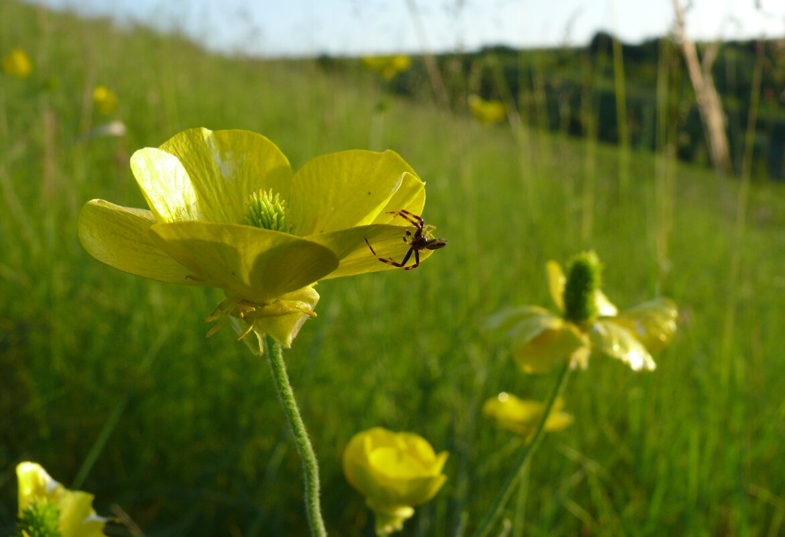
> I'd like to know the width of the green flower center at x=582, y=287.
0.5cm
> the depth at the green flower center at x=582, y=287?
[1] 8.1cm
[2] 15.1cm
[3] 28.1cm
2
> What would the green flower center at x=582, y=287 measure tip to tip?
1.1cm
> Say the depth of the yellow petal at x=245, y=258.
[1] 9.1cm
[2] 16.1cm
1
> Please tell me how long the yellow petal at x=245, y=258 is.
1.7cm
